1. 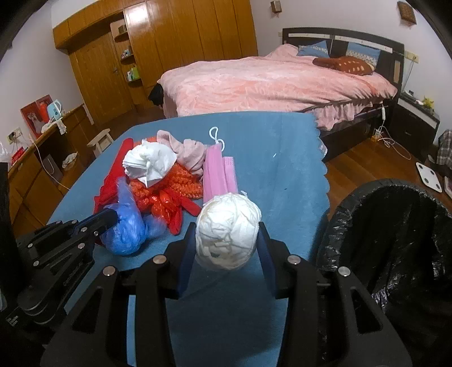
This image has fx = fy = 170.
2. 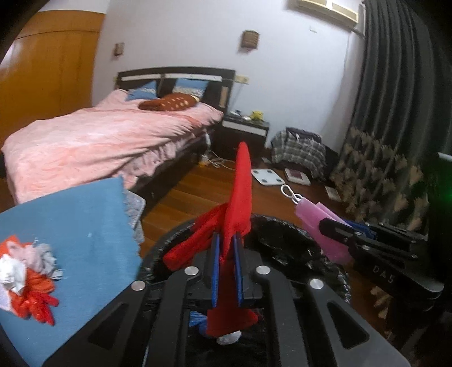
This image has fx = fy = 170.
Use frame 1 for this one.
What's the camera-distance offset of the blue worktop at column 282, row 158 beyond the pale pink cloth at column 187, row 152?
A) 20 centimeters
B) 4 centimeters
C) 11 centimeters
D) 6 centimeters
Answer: D
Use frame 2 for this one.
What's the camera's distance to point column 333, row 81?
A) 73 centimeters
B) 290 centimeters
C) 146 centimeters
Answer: C
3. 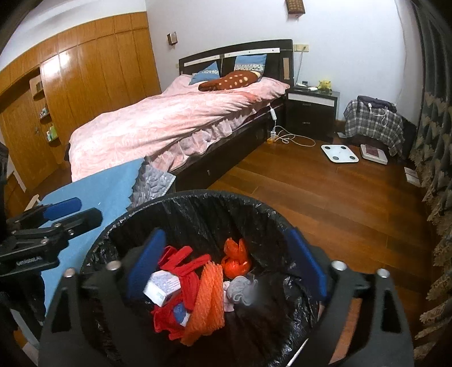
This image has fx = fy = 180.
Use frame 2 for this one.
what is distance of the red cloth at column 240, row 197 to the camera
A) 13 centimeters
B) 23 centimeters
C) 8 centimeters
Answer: A
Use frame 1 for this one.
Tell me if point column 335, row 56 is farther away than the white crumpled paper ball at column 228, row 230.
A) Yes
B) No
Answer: A
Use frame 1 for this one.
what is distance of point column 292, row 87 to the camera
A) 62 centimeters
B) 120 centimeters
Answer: A
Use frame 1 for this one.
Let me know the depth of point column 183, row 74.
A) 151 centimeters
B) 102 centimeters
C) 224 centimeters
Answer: B
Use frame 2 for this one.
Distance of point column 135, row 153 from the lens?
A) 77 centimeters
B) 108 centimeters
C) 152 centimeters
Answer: A
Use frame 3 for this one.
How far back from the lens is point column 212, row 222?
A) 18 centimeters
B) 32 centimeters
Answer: B
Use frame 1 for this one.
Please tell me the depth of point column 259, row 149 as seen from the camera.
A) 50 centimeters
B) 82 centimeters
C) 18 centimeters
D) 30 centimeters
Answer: D
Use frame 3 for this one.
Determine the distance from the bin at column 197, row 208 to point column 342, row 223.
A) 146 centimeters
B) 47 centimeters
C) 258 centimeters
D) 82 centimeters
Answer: D
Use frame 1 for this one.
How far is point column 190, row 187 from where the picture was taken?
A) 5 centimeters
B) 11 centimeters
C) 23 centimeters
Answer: C
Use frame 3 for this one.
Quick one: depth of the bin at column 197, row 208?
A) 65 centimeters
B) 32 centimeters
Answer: B
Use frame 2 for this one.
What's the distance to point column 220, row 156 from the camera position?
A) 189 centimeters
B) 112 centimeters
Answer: A
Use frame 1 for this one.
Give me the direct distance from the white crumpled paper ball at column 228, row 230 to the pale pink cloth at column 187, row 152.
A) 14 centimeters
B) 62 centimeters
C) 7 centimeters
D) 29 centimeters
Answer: A
